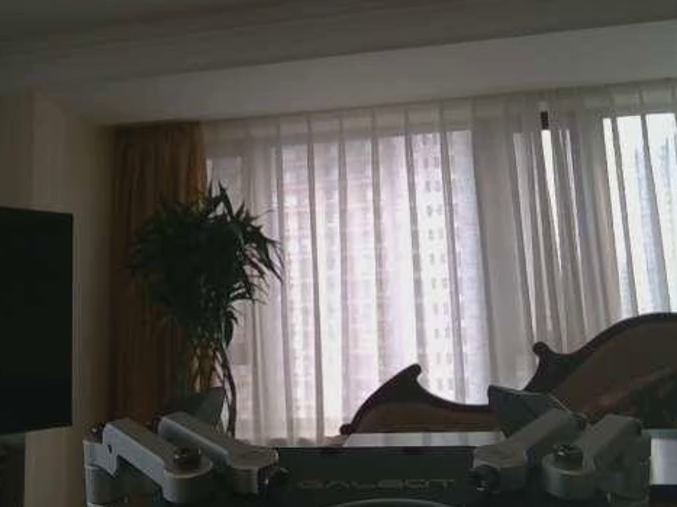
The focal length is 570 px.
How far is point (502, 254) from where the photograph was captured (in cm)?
308.4

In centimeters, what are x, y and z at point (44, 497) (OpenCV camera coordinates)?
(-132.8, 110.3, 250.7)

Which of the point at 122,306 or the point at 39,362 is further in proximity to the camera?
the point at 122,306

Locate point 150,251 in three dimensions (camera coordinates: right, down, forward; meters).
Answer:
(-0.804, -0.009, 2.418)

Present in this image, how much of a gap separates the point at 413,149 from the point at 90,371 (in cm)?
209.7

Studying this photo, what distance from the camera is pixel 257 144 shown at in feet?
10.91

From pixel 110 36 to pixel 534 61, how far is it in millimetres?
1905

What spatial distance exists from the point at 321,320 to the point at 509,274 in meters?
1.05

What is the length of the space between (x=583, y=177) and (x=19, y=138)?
9.275 ft

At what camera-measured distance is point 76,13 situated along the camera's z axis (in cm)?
242.1

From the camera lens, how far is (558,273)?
3042 millimetres

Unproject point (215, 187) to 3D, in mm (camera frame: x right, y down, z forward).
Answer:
(-712, -380, 3293)

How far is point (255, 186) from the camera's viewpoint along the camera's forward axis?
3.30 metres

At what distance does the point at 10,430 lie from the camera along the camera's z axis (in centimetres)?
219.6

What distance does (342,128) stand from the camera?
3.27m

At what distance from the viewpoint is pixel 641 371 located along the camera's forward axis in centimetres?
228.2

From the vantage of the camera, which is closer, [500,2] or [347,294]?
[500,2]

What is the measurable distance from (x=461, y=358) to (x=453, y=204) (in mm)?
833

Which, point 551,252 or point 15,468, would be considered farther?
point 551,252

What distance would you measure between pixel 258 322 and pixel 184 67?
1.41 metres

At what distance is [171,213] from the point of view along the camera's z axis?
2391 mm
